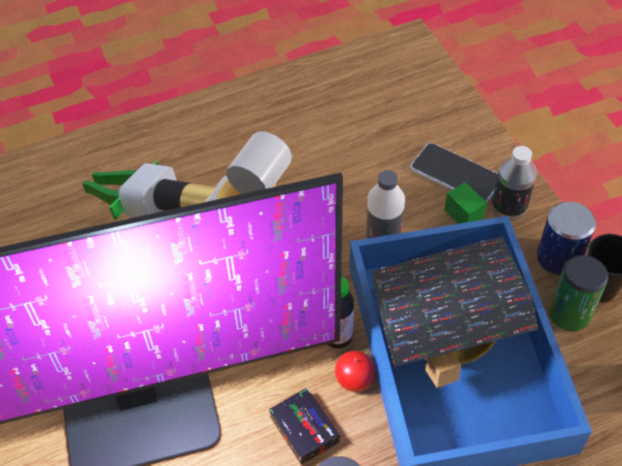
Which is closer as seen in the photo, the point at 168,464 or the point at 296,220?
the point at 296,220

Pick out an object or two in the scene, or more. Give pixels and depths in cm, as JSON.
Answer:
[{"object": "block", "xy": [443, 369], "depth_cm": 134.9}, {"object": "can", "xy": [577, 292], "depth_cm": 139.7}]

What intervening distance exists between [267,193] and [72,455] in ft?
1.815

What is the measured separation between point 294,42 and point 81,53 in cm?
64.7

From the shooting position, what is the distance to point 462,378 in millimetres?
1438

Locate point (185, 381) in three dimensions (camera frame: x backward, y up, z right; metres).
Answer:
(-1.435, -0.224, -0.190)

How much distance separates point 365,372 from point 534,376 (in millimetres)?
261

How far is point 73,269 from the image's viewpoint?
1091 mm

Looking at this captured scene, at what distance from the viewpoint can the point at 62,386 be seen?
1.290m

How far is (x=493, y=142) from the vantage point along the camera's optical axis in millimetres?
1719

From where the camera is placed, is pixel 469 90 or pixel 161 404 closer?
pixel 161 404

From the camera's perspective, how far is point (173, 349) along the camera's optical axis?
1.290m

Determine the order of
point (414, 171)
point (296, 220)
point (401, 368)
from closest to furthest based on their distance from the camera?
point (296, 220) → point (401, 368) → point (414, 171)

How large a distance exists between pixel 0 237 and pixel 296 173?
0.520m

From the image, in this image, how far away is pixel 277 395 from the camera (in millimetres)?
1430

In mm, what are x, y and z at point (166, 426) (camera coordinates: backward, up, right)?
(-1392, -284, -212)

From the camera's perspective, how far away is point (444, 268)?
1.402m

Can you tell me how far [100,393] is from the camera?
4.368 ft
